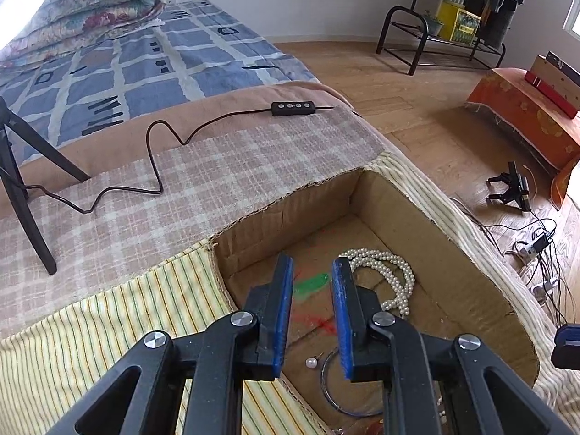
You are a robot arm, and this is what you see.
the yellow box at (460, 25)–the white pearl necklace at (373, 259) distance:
2.024 meters
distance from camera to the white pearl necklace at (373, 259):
0.254 meters
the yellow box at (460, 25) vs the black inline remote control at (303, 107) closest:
the black inline remote control
